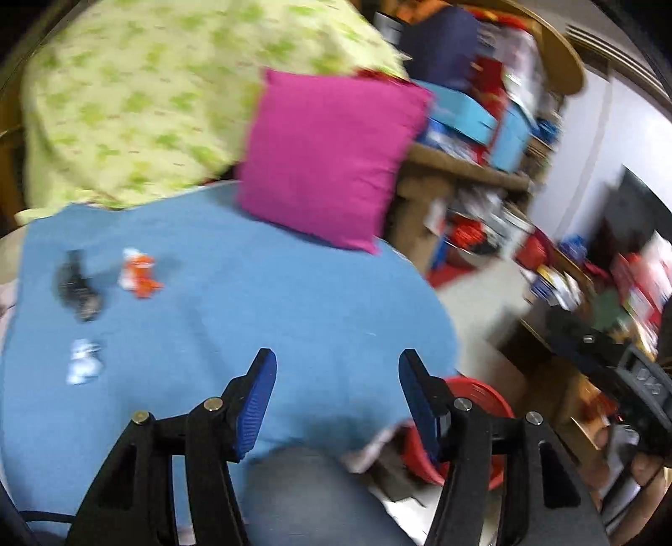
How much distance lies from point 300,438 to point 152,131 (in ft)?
3.45

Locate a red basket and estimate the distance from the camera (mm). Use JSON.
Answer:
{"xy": [483, 395], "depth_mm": 446}

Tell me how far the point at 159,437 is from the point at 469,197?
1.39 metres

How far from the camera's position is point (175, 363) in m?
0.29

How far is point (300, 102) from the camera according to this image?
0.41 m

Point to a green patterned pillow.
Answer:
(168, 92)

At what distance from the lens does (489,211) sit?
43.70 inches

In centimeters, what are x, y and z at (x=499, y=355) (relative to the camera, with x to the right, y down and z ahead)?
(73.8, 29.7, 96.4)

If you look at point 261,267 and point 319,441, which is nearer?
point 319,441

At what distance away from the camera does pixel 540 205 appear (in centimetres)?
163.9

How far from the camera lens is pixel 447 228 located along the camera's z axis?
130.4cm

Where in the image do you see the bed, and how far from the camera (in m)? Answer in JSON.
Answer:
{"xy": [252, 302], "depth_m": 0.401}

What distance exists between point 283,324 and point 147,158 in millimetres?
820

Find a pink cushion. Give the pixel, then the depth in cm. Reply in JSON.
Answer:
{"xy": [332, 159], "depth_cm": 42.9}

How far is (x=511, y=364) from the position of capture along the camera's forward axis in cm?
92.9

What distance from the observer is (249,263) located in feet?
1.53

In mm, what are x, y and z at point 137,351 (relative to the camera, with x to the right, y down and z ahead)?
(-293, 93, 290)

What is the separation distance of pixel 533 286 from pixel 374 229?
155.9 centimetres

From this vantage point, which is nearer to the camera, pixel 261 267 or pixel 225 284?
pixel 225 284

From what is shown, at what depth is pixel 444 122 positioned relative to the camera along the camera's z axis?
545 millimetres

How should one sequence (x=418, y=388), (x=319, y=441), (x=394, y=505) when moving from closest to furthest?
(x=418, y=388), (x=319, y=441), (x=394, y=505)
